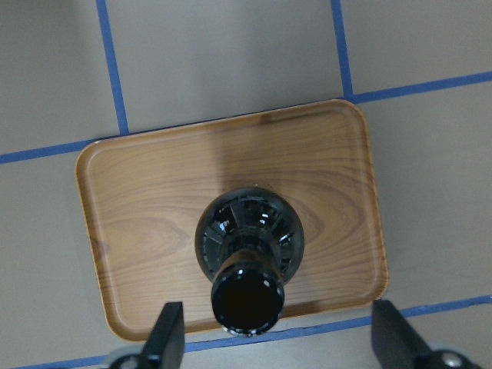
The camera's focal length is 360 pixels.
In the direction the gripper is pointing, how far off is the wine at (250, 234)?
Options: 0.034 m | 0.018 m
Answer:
0.034 m
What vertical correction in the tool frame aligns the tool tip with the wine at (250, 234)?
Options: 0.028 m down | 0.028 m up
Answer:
0.028 m up
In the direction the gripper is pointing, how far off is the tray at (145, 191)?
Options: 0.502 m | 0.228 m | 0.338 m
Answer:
0.228 m
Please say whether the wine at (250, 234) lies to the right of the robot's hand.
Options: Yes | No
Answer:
No
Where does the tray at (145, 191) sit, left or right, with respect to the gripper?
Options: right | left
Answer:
left
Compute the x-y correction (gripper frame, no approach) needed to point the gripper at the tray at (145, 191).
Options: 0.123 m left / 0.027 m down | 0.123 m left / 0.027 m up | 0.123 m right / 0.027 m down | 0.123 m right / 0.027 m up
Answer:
0.123 m left / 0.027 m up
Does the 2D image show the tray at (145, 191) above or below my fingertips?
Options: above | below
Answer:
above
